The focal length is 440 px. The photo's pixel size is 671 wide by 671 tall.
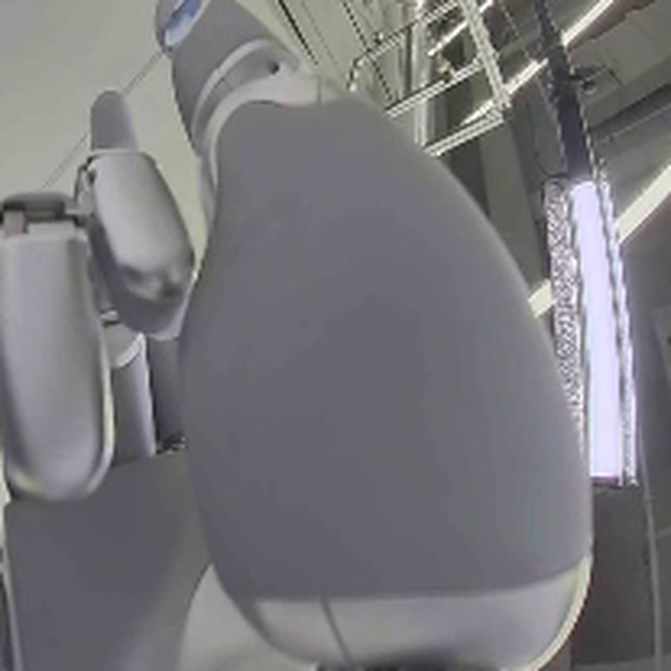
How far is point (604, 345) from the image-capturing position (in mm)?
624

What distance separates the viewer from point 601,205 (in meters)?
0.630

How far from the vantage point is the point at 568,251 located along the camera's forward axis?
0.651m

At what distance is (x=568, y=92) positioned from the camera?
0.672 metres

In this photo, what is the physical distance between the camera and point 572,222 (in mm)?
652

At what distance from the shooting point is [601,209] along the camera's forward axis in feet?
2.067

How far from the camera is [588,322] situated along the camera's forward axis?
0.634 m

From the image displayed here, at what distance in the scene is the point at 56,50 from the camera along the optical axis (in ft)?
2.744
